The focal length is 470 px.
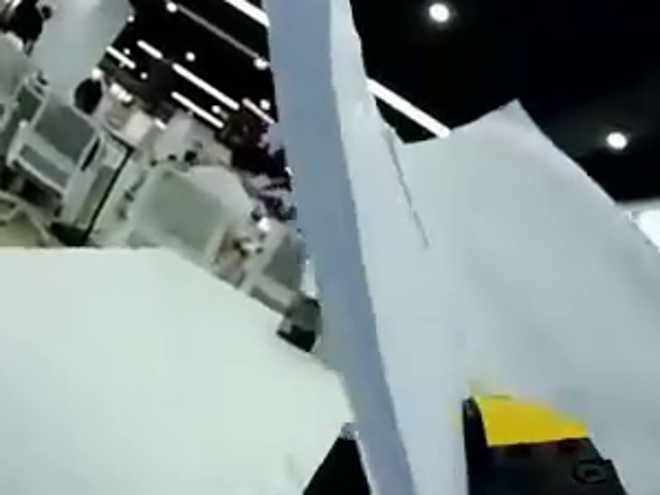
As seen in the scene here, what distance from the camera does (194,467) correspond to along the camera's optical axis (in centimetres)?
28.1

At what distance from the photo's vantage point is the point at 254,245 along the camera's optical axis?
2.47 m

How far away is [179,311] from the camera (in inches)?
25.02

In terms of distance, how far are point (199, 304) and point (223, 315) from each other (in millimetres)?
49

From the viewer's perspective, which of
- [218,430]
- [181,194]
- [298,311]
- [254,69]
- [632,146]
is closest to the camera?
[218,430]

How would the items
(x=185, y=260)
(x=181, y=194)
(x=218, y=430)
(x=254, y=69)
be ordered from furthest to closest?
(x=254, y=69) > (x=181, y=194) > (x=185, y=260) > (x=218, y=430)

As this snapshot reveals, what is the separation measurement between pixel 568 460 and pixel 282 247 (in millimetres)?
2435

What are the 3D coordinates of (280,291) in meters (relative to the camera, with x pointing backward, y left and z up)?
(-2.464, 0.268, -0.235)

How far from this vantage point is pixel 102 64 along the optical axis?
18.839 ft

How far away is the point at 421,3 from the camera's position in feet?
9.61

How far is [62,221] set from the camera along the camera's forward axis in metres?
2.92

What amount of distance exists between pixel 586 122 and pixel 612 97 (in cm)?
44.3

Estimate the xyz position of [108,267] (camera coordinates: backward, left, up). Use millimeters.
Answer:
(-608, 318, -38)

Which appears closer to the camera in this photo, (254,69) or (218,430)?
(218,430)

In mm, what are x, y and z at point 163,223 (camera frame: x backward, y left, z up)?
(-2233, 844, 94)

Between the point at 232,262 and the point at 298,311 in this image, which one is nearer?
the point at 298,311

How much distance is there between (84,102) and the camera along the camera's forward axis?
2.48m

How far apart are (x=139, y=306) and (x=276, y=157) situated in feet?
9.33

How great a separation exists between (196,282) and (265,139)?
2.42 meters

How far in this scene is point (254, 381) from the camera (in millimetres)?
536

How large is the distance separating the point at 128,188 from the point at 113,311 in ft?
10.80

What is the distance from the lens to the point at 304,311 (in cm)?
88.6

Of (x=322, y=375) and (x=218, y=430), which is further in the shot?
(x=322, y=375)
